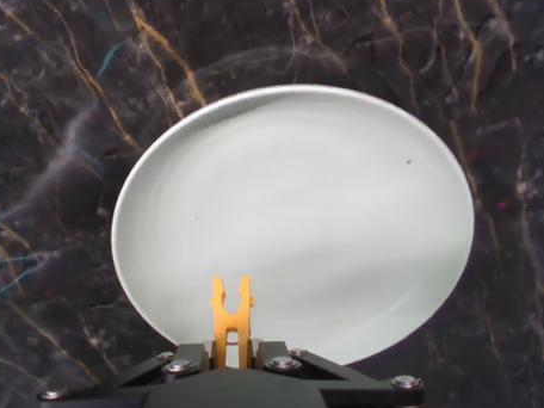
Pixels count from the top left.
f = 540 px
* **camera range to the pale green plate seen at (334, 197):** 31cm
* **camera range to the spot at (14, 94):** 27cm
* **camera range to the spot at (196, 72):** 27cm
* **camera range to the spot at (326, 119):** 28cm
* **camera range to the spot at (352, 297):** 35cm
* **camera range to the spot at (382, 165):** 30cm
